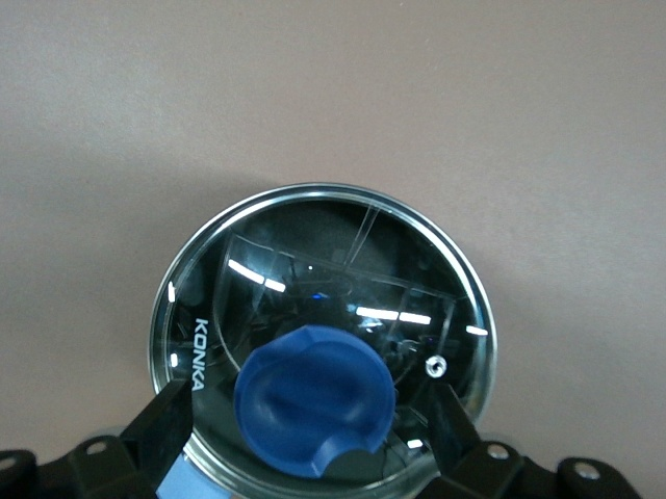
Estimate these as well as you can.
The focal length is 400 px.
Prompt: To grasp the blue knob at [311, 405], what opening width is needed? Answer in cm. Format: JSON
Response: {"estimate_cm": 6.2}

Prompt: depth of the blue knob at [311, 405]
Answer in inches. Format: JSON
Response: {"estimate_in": 6.2}

